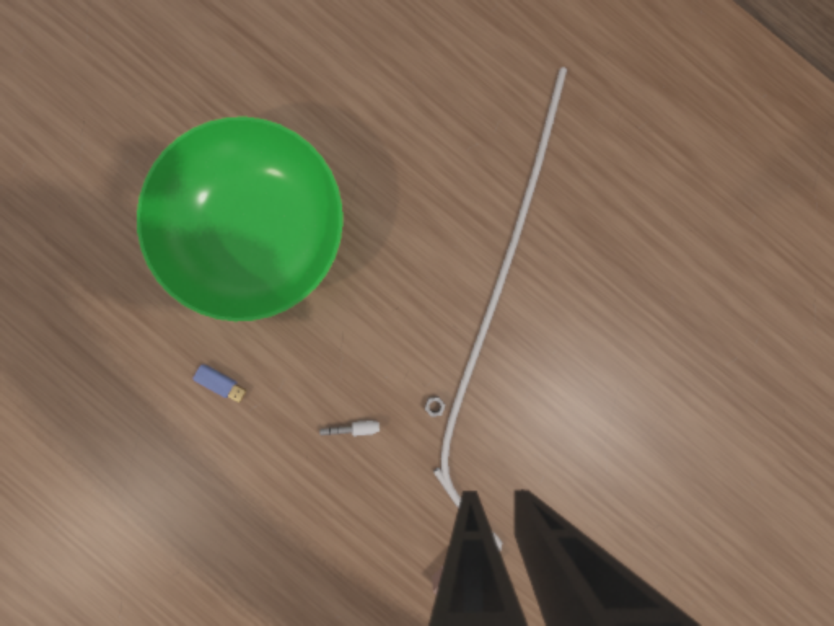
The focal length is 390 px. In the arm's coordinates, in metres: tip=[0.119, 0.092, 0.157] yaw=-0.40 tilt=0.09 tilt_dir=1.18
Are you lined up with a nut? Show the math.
Nut: pixel (430, 411)
Where the gripper would land: (442, 386)
Gap right in the picture ≈ -0.011 m
Gap up in the picture ≈ -0.021 m
Picture right, in the arm's axes = (cos(yaw), sin(yaw)) = (cos(-0.40), sin(-0.40)) = (0.921, -0.389)
Picture up, in the arm's axes = (-sin(yaw), cos(yaw)) = (0.389, 0.921)
Move = gap right × picture right + gap up × picture up = -0.011 × (0.921, -0.389) + (-0.021) × (0.389, 0.921) = (-0.018, -0.015) m
New position = tip + move = (0.119, 0.092) + (-0.018, -0.015) = (0.101, 0.077) m
Length of the move = √((-0.018)² + (-0.015)²) = 0.023 m
Lined up (within 0.02 m)? 0.023 ≥ 0.02, so no
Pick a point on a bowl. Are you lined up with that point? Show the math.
Bowl: pixel (240, 219)
Where the gripper would land: (442, 386)
Gap right in the picture ≈ -0.181 m
Gap up in the picture ≈ 0.156 m
Picture right, in the arm's axes = (cos(yaw), sin(yaw)) = (cos(-0.40), sin(-0.40)) = (0.921, -0.389)
Picture up, in the arm's axes = (-sin(yaw), cos(yaw)) = (0.389, 0.921)
Move = gap right × picture right + gap up × picture up = -0.181 × (0.921, -0.389) + 0.156 × (0.389, 0.921) = (-0.106, 0.214) m
New position = tip + move = (0.119, 0.092) + (-0.106, 0.214) = (0.013, 0.306) m
Length of the move = √((-0.106)² + 0.214²) = 0.239 m
Lined up (within 0.02 m)? 0.239 ≥ 0.02, so no
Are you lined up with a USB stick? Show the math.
USB stick: pixel (219, 383)
Where the gripper would land: (442, 386)
Gap right in the picture ≈ -0.199 m
Gap up in the picture ≈ 0.007 m
Picture right, in the arm's axes = (cos(yaw), sin(yaw)) = (cos(-0.40), sin(-0.40)) = (0.921, -0.389)
Picture up, in the arm's axes = (-sin(yaw), cos(yaw)) = (0.389, 0.921)
Move = gap right × picture right + gap up × picture up = -0.199 × (0.921, -0.389) + 0.007 × (0.389, 0.921) = (-0.181, 0.084) m
New position = tip + move = (0.119, 0.092) + (-0.181, 0.084) = (-0.062, 0.176) m
Length of the move = √((-0.181)² + 0.084²) = 0.200 m
Lined up (within 0.02 m)? 0.200 ≥ 0.02, so no
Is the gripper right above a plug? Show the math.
Plug: pixel (354, 429)
Where the gripper would land: (442, 386)
Gap right in the picture ≈ -0.079 m
Gap up in the picture ≈ -0.034 m
Picture right, in the arm's axes = (cos(yaw), sin(yaw)) = (cos(-0.40), sin(-0.40)) = (0.921, -0.389)
Picture up, in the arm's axes = (-sin(yaw), cos(yaw)) = (0.389, 0.921)
Move = gap right × picture right + gap up × picture up = -0.079 × (0.921, -0.389) + (-0.034) × (0.389, 0.921) = (-0.086, -0.001) m
New position = tip + move = (0.119, 0.092) + (-0.086, -0.001) = (0.033, 0.091) m
Length of the move = √((-0.086)² + (-0.001)²) = 0.086 m
Lined up (within 0.02 m)? 0.086 ≥ 0.02, so no
